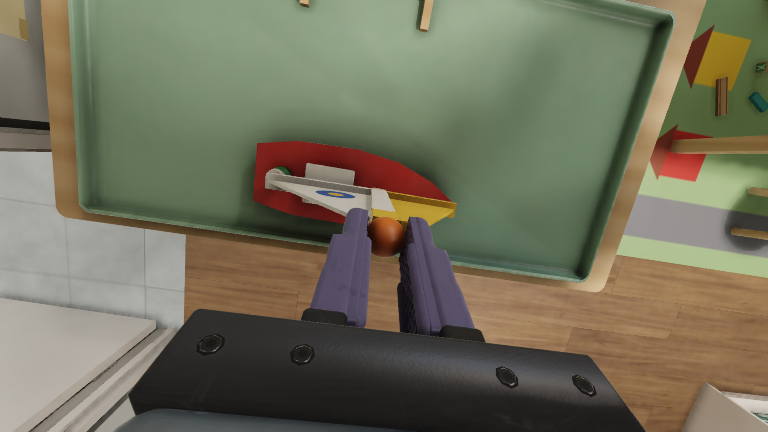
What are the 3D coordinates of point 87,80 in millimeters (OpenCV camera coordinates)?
(-346, -158, 327)

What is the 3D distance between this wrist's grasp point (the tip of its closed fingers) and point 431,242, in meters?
0.034

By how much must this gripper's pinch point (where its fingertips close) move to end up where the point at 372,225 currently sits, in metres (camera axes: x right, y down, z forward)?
(-0.006, -0.006, -0.010)

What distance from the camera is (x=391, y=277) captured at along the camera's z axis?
4.024ft

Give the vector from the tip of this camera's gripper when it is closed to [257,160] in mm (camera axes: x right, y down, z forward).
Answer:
(-147, -75, 172)

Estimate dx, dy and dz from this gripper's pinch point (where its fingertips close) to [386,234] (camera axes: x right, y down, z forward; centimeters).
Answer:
(0.1, -0.1, -1.4)

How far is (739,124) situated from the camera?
1151 millimetres

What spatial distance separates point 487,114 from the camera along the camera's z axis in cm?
35.9

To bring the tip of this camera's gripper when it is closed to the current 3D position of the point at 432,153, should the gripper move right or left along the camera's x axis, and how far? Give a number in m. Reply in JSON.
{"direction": "right", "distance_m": 0.063}

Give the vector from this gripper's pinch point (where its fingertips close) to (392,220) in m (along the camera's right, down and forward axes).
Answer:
(0.004, -0.008, -0.008)

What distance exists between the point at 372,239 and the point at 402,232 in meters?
0.016

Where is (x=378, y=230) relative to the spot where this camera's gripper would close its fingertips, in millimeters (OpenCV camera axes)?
(-3, -3, -13)

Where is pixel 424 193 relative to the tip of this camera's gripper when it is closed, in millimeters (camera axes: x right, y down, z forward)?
(49, -38, 190)

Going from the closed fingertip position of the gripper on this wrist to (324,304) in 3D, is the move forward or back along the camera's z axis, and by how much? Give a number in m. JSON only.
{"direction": "back", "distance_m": 0.072}

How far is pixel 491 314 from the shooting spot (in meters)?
1.288

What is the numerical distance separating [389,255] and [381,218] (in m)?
0.020

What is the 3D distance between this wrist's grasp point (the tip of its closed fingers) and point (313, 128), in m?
0.250

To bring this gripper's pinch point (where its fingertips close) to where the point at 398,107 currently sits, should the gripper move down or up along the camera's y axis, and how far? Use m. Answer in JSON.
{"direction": "up", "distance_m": 0.147}

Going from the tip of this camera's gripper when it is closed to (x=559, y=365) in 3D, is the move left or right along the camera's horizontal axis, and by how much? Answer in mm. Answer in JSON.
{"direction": "right", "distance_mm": 40}

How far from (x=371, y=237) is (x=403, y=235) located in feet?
0.055
